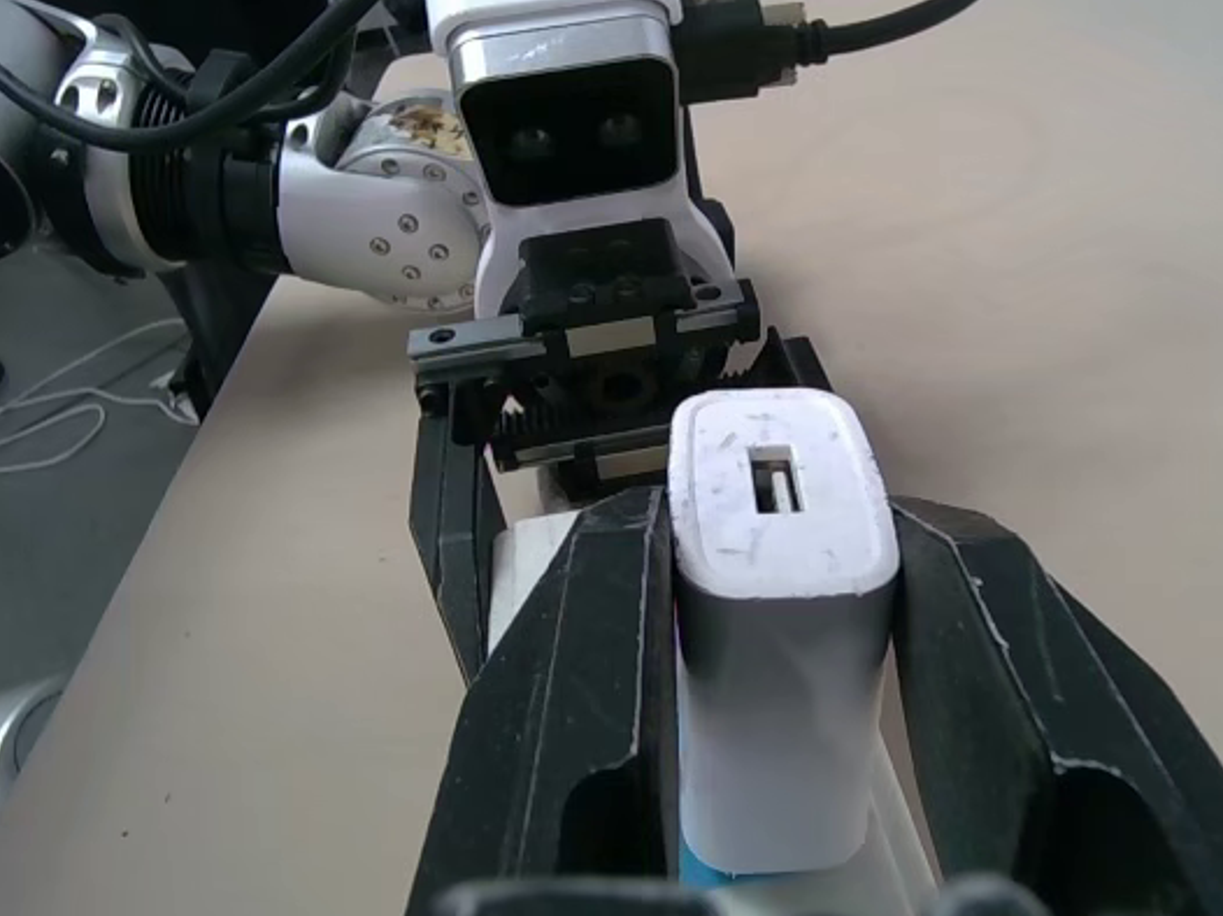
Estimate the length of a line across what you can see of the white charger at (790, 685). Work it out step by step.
Physical size ≈ 5.9 cm
Endpoints: (779, 390), (797, 873)
Apparent size = √((797 - 779)² + (873 - 390)²) = 483 px
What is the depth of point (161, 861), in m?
0.172
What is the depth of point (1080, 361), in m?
0.264
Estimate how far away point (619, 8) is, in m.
0.173
